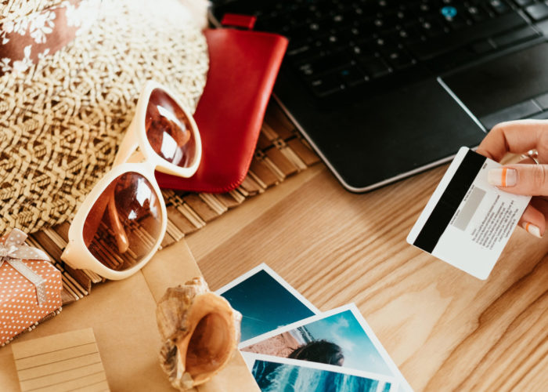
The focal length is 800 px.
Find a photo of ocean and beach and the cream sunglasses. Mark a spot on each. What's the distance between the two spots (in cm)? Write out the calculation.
Photo of ocean and beach: at (327, 343), depth ~ 52.1 cm
Cream sunglasses: at (135, 190), depth ~ 52.5 cm
Difference in the image plane ~ 16.0 cm
Depth difference = 52.5 - 52.1 = 0.4 cm
Straight-line distance = sqrt(difference in the image plane**2 + depth difference**2) = sqrt(16.0**2 + 0.4**2) = 16.0 cm
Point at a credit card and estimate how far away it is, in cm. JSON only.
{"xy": [468, 216], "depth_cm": 53.9}
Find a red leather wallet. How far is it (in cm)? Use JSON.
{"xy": [231, 107], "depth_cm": 59.8}
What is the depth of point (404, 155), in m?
0.584
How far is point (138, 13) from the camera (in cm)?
60.3
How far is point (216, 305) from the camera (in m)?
0.457
